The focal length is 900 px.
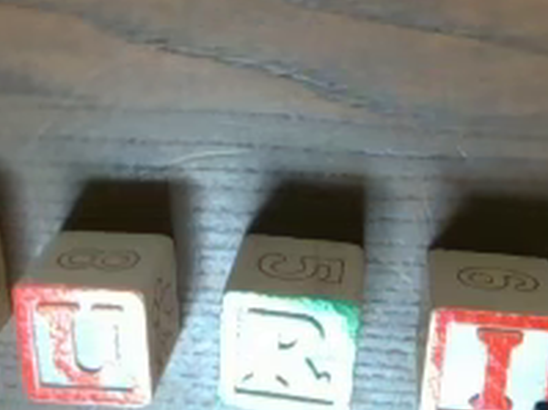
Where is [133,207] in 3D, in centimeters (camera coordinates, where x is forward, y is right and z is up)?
(22.2, -3.5, -0.1)

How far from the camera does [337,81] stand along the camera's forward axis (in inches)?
8.02

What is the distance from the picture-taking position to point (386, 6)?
196mm

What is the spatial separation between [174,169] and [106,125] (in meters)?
0.02

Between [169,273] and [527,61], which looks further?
[169,273]

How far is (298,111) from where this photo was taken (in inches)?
8.17

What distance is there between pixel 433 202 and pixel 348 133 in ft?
0.09

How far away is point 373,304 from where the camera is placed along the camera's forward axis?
22.4 cm

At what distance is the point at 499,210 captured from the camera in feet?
0.69

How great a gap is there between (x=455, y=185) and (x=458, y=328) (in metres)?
0.04

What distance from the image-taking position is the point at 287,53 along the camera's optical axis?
0.20 metres

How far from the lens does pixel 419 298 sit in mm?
217

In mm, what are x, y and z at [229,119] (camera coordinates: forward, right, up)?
(211, -10, 20)

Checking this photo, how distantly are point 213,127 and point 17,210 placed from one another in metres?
0.06

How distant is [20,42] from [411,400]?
0.13 metres

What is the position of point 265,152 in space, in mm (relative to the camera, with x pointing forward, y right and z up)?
(212, -2, 13)

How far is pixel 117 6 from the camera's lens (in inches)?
8.02

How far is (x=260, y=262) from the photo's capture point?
20.6cm

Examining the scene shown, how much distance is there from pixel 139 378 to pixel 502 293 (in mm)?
83

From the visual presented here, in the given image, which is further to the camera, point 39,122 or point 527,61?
point 39,122
